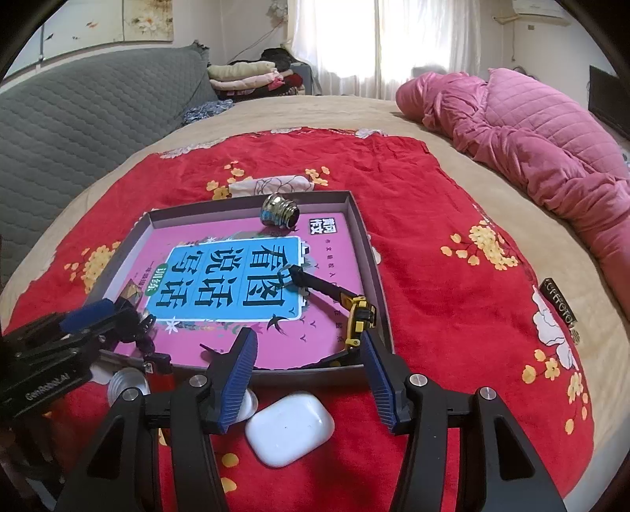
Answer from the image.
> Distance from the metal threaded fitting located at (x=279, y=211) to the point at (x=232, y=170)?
22.0 cm
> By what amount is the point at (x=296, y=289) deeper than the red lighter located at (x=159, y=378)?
9.7 cm
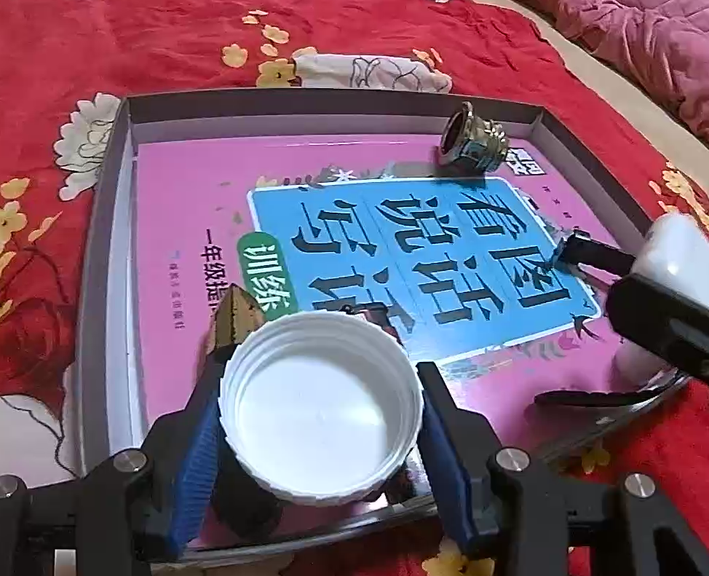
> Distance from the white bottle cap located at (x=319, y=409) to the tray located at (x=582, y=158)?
27.3 cm
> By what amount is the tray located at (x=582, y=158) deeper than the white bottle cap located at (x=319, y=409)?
17.2 cm
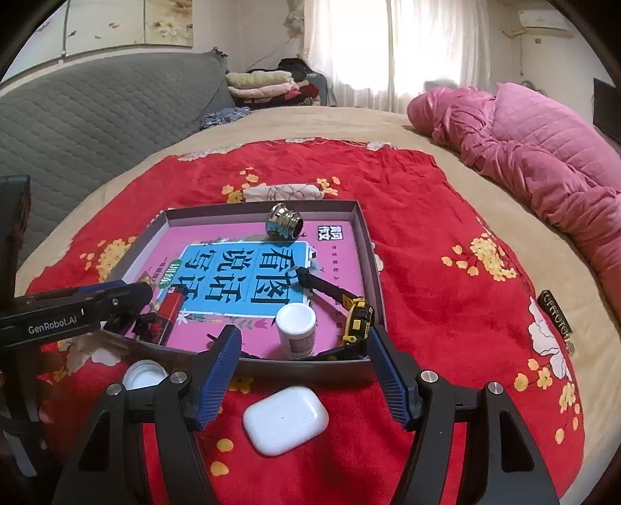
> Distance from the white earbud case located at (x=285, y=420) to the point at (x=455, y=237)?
31.5 cm
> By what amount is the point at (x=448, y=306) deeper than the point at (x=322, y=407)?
6.5 cm
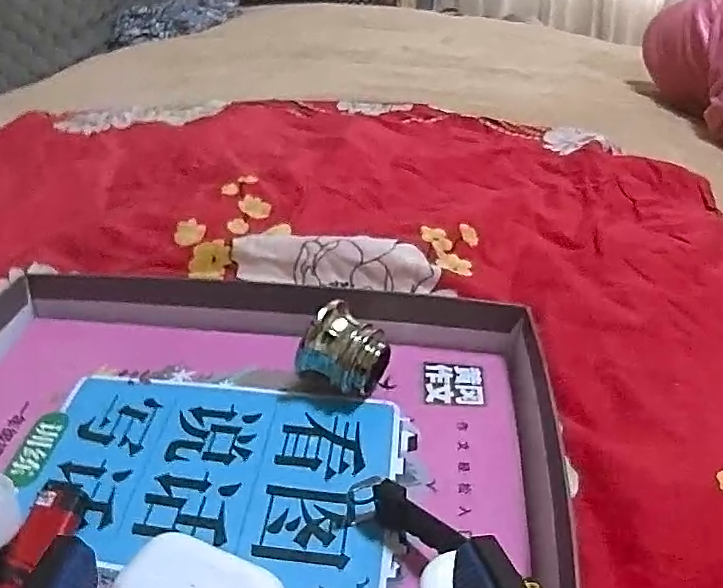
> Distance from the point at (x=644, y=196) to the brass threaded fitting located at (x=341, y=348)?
38.8 cm
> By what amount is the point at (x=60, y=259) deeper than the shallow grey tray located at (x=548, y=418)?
14.8 cm
